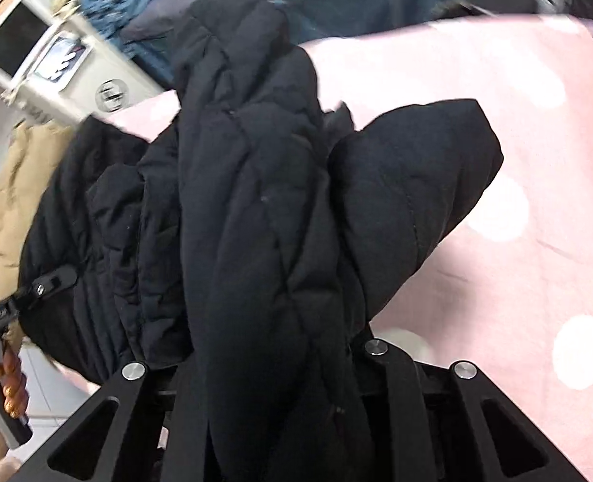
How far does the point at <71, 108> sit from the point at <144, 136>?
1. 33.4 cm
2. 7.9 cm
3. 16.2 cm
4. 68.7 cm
4
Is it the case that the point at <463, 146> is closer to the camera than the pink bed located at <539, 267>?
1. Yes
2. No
1
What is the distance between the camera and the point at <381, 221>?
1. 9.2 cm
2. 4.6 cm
1
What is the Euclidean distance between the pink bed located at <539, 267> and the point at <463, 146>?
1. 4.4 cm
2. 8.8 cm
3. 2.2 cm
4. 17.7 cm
4
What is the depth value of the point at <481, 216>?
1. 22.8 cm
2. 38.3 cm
1
